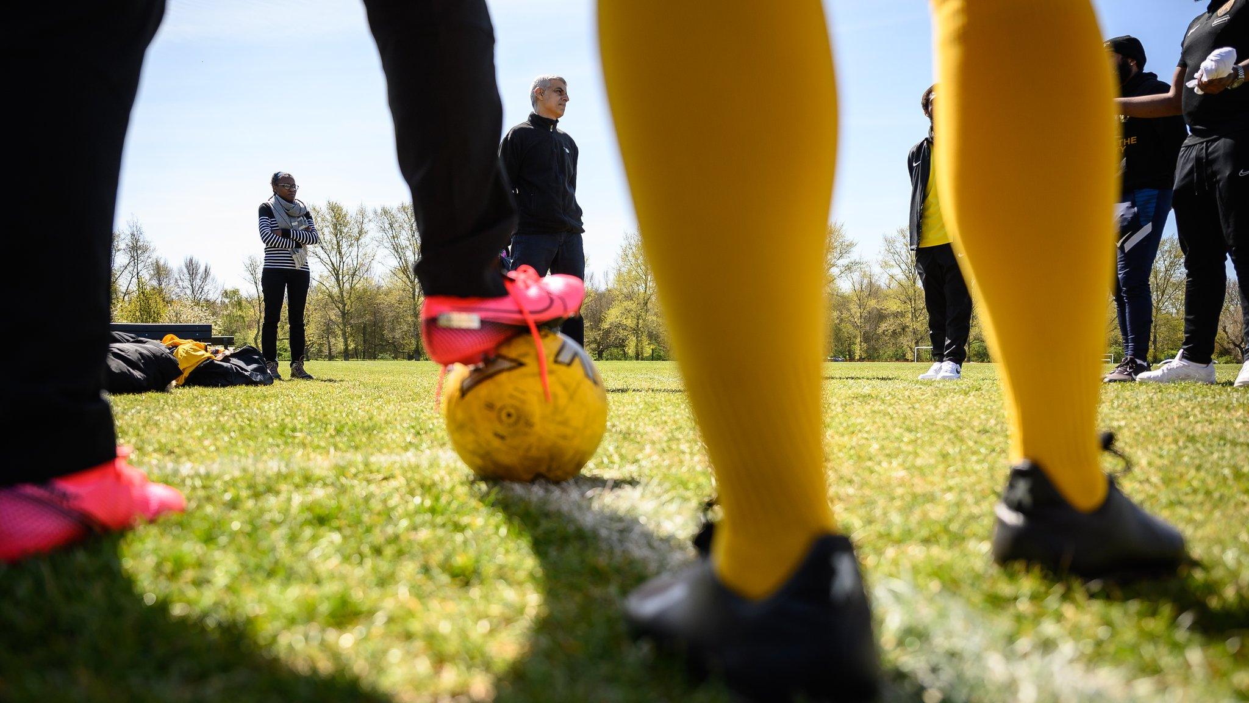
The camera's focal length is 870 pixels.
Between the pink football boot at pixel column 496, row 315 and the white sneaker at pixel column 1179, row 371, the greater distance from the camera belongs to the white sneaker.
Of the spot at pixel column 521, row 375 and the spot at pixel column 760, row 315, the lower depth value goes to the spot at pixel column 760, row 315.
Between the yellow football and the spot at pixel column 1041, row 428, the one closer to the camera is the spot at pixel column 1041, row 428.
From the pink football boot at pixel column 496, row 315 to the yellow football at pixel column 524, row 413 it is 15 cm.
